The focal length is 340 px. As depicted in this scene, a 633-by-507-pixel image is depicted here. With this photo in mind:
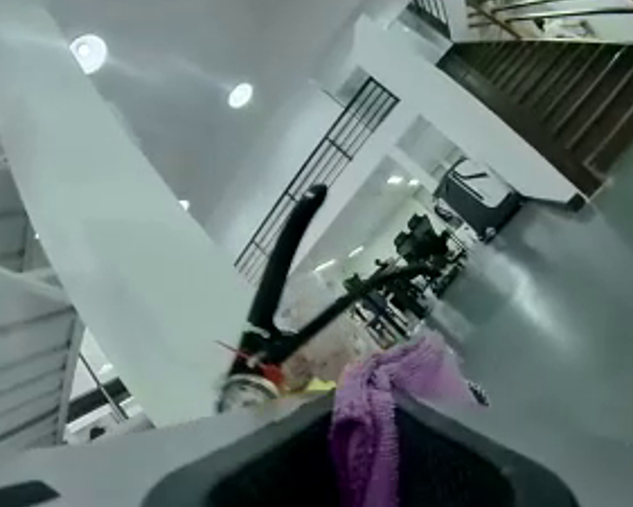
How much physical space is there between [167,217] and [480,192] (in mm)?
3791

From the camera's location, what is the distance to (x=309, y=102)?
621.1 centimetres

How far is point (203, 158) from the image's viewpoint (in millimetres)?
6329

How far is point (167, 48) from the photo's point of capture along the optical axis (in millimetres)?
4422

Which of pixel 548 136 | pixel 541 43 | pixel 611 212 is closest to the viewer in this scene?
pixel 611 212

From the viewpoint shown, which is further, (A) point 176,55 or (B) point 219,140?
(B) point 219,140

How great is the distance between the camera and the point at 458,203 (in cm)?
398.8

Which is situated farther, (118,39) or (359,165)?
(359,165)

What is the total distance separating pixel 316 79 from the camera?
6457 millimetres

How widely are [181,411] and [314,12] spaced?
672.7 centimetres

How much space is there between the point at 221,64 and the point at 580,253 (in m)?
5.765

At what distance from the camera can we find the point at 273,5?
4914 millimetres

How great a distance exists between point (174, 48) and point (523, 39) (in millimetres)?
4740

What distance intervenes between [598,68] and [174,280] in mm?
3049

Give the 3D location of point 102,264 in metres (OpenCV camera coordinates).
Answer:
(-0.383, 0.024, 0.575)

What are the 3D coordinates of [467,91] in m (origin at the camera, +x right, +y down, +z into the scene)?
(0.902, -0.993, 1.795)

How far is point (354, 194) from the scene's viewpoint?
609.2 cm

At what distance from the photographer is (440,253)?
466.4 cm

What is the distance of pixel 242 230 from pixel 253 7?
427.6 cm

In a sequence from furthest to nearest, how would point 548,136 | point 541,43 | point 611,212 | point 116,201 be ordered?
point 541,43
point 548,136
point 611,212
point 116,201

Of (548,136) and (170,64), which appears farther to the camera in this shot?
(170,64)

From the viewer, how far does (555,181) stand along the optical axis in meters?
1.781

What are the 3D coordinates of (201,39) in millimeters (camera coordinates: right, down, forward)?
(-1877, -3248, 4658)
